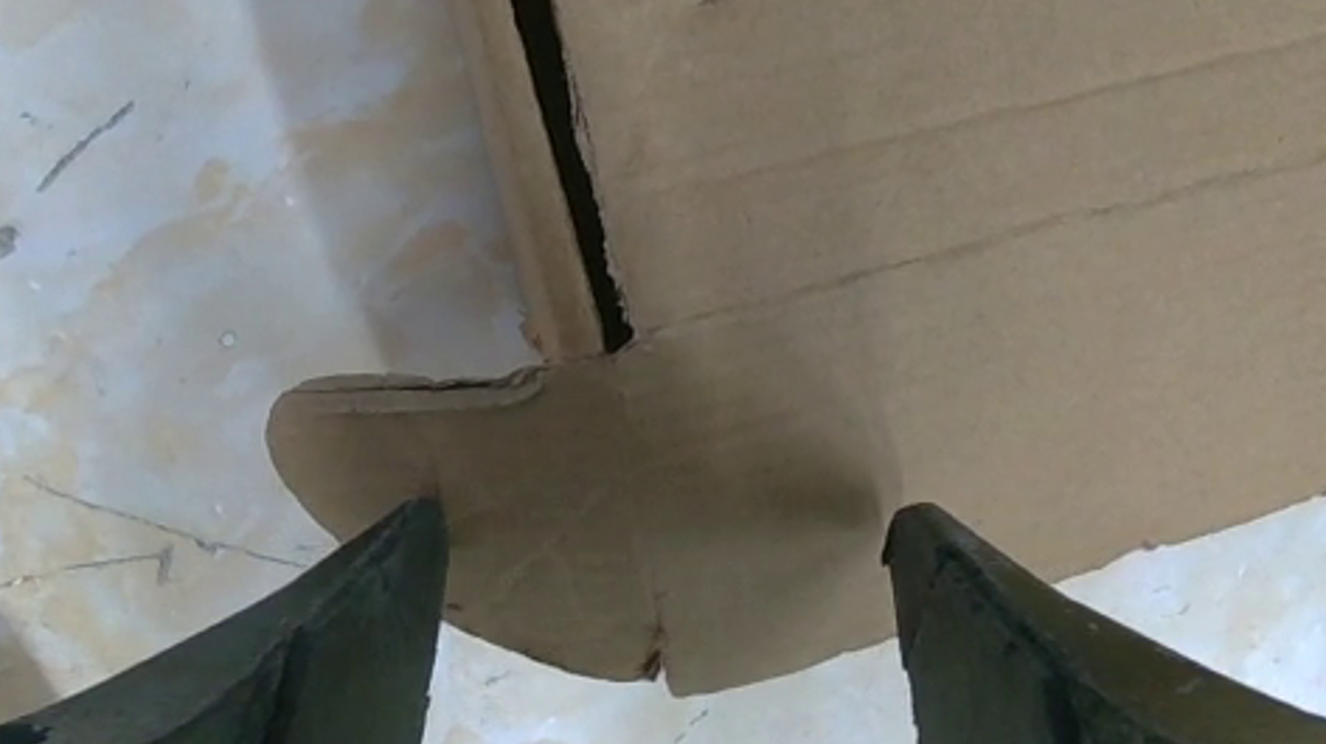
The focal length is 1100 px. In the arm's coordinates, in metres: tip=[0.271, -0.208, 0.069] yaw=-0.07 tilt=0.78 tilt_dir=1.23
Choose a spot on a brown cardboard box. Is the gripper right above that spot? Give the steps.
Brown cardboard box: at (1032, 116)
Where the gripper would land: (681, 533)
Offset right in the image ≈ 0.041 m
Offset up in the image ≈ 0.054 m
Image right, in the arm's axes = (cos(yaw), sin(yaw)) = (cos(-0.07), sin(-0.07)) = (0.998, -0.070)
Image up, in the arm's axes = (-sin(yaw), cos(yaw)) = (0.070, 0.998)
Move = offset right × image right + offset up × image up = 0.041 × (0.998, -0.070) + 0.054 × (0.070, 0.998) = (0.045, 0.051) m
Target = tip + move = (0.271, -0.208) + (0.045, 0.051) = (0.316, -0.157) m
Length of the move = √(0.045² + 0.051²) = 0.068 m
Lined up (within 0.02 m)? 0.068 ≥ 0.02, so no
